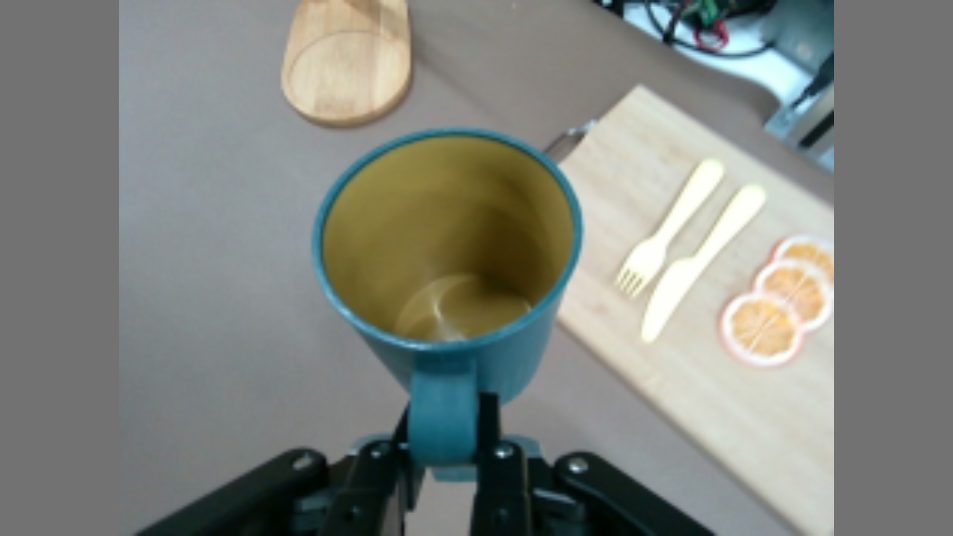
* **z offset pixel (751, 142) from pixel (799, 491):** 4.8 inches
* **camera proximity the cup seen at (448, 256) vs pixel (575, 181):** The cup seen at (448, 256)
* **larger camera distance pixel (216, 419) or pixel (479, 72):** Pixel (479, 72)
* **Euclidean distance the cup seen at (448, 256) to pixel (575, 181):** 9.2 inches
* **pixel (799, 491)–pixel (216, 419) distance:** 17.1 inches
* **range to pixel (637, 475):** 12.5 inches
